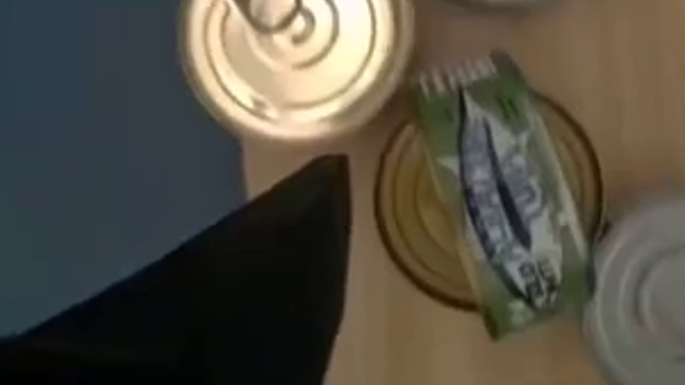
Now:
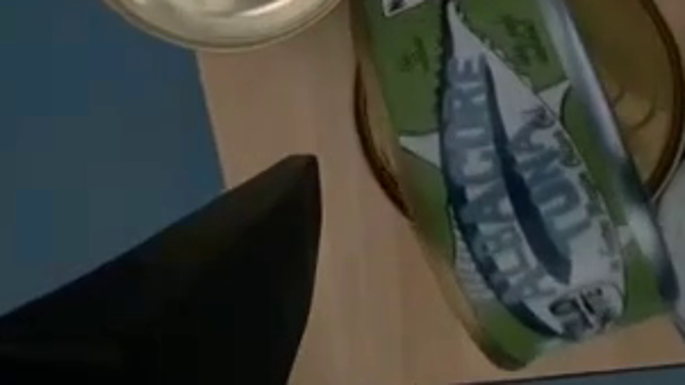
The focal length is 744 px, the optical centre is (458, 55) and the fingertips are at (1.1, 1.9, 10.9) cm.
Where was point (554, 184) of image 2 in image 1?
[523, 186]
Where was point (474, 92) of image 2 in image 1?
[479, 135]
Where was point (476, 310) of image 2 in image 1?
[477, 271]
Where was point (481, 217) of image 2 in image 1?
[481, 204]
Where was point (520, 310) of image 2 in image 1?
[500, 270]
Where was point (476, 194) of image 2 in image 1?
[479, 190]
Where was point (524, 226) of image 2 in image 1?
[506, 212]
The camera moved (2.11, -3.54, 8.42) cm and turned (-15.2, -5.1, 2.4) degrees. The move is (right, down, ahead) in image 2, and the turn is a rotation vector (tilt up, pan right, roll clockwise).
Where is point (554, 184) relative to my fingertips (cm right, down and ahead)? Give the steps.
Same point in image 1: (523, 186)
Lens distortion: small
Corrected for the turn = (523, 186) rotated by (15.2, 5.1, -2.4) degrees = (591, -17)
Disparity in y = -17 - 184 = -201 px
Pixels from centre = -17 - 55 = -72 px
Depth = (focal length * move down - pixels from centre * move ahead) / disparity = (744 * (-3.54) - (-72) * 8.42) / (-201) = (-2633.76 - (-606.24)) / (-201) = -2027.52 / (-201) = 10.1 cm
Right of the camera = (x - centre x) * depth / focal length = (554 - 458) * 10.1 / 744 = 1.3 cm
Down from the camera = (y - centre y) * depth / focal length = (184 - 55) * 10.1 / 744 = 1.8 cm
From the fingertips = (right, down, depth) - fingertips = (1.3, 1.8, 10.1) - (1.1, 1.9, 10.9) = (0.2, -0.1, -0.8) cm
Between the fingers? yes
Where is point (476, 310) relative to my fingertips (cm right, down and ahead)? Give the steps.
Same point in image 1: (477, 271)
Lens distortion: small
Corrected for the turn = (477, 271) rotated by (15.2, 5.1, -2.4) degrees = (547, 66)
Disparity in y = 66 - 310 = -244 px
Pixels from centre = 66 - 55 = 11 px
Depth = (focal length * move down - pixels from centre * move ahead) / disparity = (744 * (-3.54) - 11 * 8.42) / (-244) = (-2633.76 - 92.62) / (-244) = -2726.38 / (-244) = 11.2 cm
Right of the camera = (x - centre x) * depth / focal length = (476 - 458) * 11.2 / 744 = 0.3 cm
Down from the camera = (y - centre y) * depth / focal length = (310 - 55) * 11.2 / 744 = 3.8 cm
From the fingertips = (right, down, depth) - fingertips = (0.3, 3.8, 11.2) - (1.1, 1.9, 10.9) = (-0.8, 1.9, 0.3) cm
Between the fingers? no
